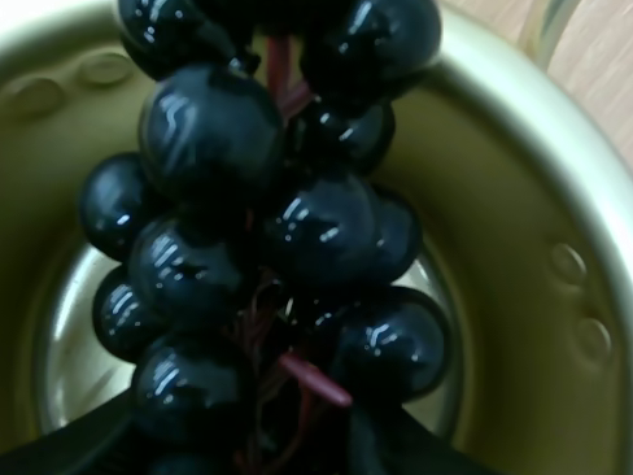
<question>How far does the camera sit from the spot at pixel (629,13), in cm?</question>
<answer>16.4 centimetres.</answer>
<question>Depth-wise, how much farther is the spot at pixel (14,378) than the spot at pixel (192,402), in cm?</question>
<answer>5.7 centimetres.</answer>
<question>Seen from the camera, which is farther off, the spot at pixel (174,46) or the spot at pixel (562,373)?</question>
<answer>The spot at pixel (562,373).</answer>
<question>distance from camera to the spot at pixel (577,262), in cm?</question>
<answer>9.3 centimetres.</answer>
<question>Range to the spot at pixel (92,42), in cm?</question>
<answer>9.3 centimetres.</answer>
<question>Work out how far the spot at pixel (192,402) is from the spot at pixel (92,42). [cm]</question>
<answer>6.7 centimetres.</answer>
